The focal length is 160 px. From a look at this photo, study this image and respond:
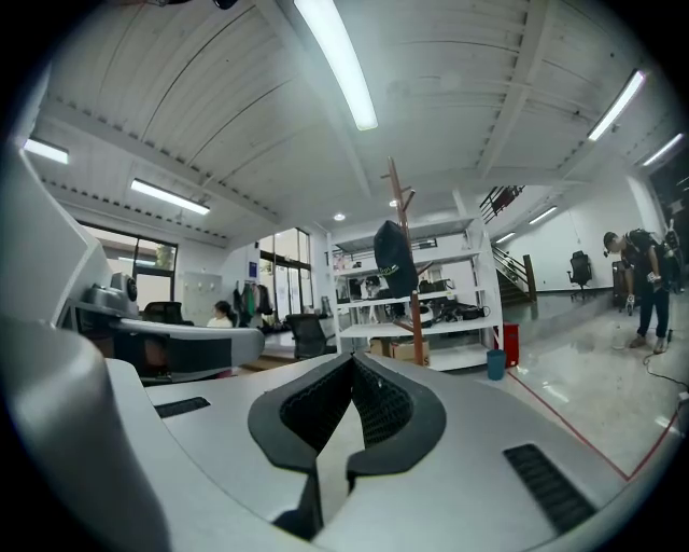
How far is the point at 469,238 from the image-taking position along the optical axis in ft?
6.247

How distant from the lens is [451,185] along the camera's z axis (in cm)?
205.9

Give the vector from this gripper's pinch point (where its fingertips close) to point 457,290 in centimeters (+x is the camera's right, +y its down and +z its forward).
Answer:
(113.4, 9.5, 145.1)

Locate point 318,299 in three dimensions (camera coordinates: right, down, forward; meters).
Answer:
(-1.434, 0.953, 6.748)

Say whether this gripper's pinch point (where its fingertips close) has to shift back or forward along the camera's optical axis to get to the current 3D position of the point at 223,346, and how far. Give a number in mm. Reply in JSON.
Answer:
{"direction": "back", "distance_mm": 33}

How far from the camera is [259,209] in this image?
247.5cm

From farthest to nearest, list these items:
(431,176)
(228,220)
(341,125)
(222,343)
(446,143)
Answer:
(228,220), (431,176), (446,143), (341,125), (222,343)

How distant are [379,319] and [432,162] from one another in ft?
11.581

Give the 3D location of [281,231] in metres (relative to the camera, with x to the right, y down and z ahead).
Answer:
(-1.399, -0.905, 3.006)

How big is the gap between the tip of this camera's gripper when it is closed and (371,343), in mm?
1888

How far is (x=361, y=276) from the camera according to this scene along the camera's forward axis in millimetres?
2419

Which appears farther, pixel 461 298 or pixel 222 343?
pixel 461 298

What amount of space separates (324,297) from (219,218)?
5218 mm

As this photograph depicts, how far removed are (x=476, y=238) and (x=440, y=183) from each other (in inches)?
40.48

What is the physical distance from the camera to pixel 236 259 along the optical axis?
367.2cm

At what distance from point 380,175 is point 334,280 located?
1.696 m

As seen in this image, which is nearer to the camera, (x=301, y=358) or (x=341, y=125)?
(x=341, y=125)

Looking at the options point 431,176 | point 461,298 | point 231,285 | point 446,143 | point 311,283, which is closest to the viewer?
point 446,143

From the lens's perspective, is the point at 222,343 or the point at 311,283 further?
the point at 311,283

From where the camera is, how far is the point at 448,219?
1666 mm

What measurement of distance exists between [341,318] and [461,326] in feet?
11.714

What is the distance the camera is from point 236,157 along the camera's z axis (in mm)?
1409

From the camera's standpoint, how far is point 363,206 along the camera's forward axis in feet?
8.210

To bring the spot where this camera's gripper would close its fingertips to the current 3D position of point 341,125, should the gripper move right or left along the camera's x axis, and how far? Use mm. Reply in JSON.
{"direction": "left", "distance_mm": 88}

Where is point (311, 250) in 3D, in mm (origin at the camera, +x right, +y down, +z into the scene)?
(-1708, -1109, 6708)

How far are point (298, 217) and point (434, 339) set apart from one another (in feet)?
9.934

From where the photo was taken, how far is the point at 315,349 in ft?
5.728
